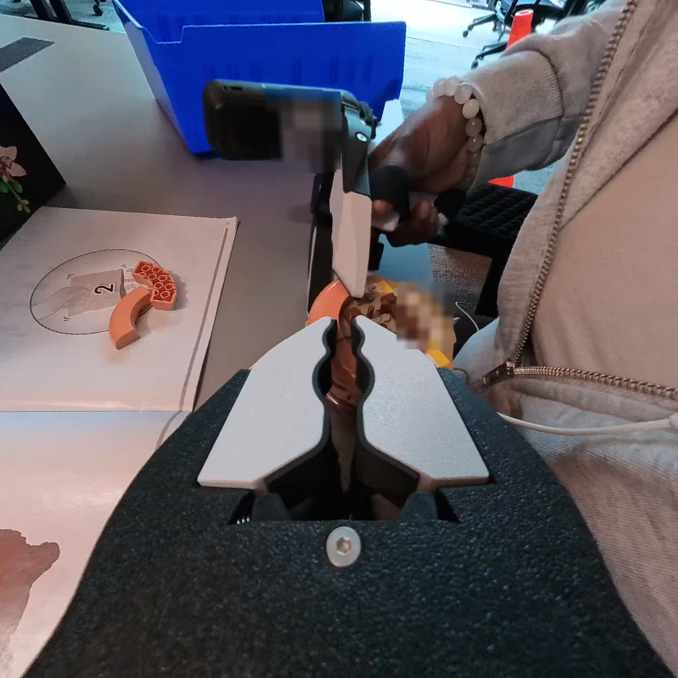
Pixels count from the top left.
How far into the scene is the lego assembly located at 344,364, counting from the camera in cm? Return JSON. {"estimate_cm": 14.7}
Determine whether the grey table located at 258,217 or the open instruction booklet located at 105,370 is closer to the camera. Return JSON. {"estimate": "open instruction booklet"}
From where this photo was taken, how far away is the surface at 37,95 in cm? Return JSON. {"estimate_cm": 39.1}
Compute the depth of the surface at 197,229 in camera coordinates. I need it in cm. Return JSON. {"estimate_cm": 28.4}
